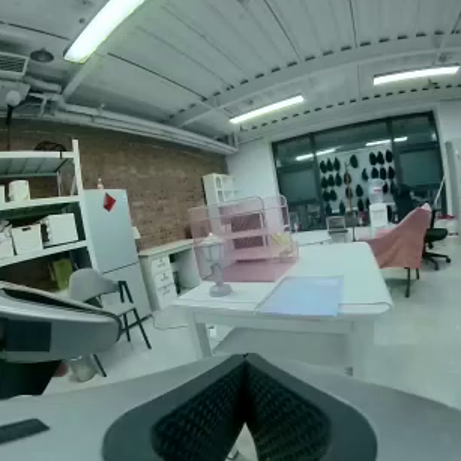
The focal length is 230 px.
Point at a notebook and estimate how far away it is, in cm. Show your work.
Location: (304, 295)
Endpoints: (269, 296), (341, 296)
Apparent size = 341 - 269 = 72 px
Real size ≈ 18.3 cm
Depth = focal length · real size / apparent size = 230 · 18.3 / 72 = 58.5 cm
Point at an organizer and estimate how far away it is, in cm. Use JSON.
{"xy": [248, 238], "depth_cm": 74.4}
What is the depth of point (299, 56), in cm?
236.2
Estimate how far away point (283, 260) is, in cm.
90.8
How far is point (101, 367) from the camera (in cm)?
149.4
